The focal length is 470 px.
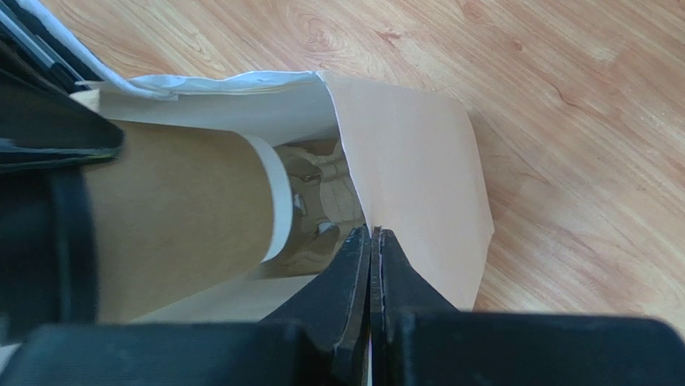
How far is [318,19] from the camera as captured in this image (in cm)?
43.8

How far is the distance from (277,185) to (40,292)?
98mm

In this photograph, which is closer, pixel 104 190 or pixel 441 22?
pixel 104 190

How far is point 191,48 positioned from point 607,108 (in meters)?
0.40

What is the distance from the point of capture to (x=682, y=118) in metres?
0.34

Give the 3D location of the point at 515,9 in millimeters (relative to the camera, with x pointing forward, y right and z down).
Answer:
(381, 146, -155)

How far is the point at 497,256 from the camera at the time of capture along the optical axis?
0.39 meters

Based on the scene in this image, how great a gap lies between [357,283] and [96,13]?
1.801ft

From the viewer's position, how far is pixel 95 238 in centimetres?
14.4

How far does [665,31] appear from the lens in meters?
0.34

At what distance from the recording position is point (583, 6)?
36.4cm

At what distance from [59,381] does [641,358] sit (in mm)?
40

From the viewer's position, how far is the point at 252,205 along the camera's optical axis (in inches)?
7.78

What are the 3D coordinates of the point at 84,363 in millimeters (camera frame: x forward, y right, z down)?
(34, -18, 12)

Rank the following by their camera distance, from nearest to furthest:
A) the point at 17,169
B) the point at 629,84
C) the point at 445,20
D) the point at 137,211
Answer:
1. the point at 17,169
2. the point at 137,211
3. the point at 629,84
4. the point at 445,20

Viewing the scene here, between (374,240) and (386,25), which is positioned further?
(386,25)

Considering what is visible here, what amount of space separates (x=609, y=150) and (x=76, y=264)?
14.53 inches

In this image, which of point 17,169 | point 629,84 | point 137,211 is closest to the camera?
point 17,169

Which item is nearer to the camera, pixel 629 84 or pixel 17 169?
pixel 17 169

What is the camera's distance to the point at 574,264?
1.219ft

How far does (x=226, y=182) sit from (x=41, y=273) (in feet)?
0.22

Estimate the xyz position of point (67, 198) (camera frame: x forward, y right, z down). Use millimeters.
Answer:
(140, -79, 2)

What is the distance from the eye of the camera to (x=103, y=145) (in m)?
0.15
